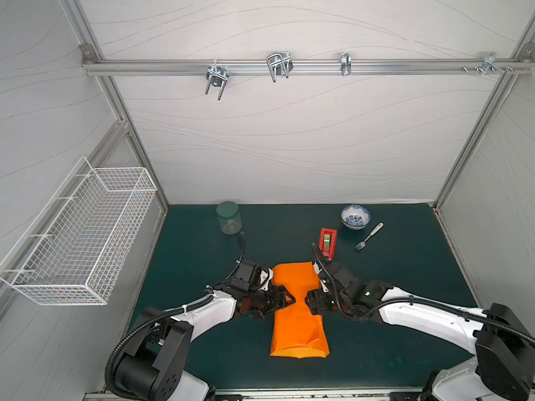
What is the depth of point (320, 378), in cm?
82.1
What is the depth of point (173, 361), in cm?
44.0
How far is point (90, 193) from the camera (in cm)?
76.7
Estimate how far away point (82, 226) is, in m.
0.735
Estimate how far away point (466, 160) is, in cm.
108.2
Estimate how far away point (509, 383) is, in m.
0.438
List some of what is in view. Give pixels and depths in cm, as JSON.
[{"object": "right metal bracket", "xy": [491, 63], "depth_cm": 78.6}, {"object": "silver fork", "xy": [361, 245], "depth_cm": 111.5}, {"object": "white wire basket", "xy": [76, 250], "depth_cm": 70.0}, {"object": "aluminium cross rail", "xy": [473, 65], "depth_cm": 81.9}, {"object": "green lid glass jar", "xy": [228, 214], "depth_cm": 107.4}, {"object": "blue white ceramic bowl", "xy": [355, 217], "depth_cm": 118.2}]
